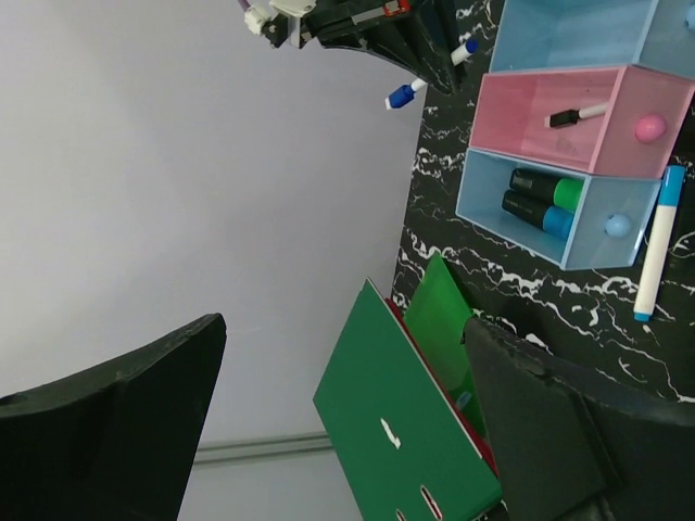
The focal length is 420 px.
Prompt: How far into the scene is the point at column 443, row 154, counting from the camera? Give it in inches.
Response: 25 inches.

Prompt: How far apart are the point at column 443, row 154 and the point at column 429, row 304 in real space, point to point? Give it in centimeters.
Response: 22 centimeters.

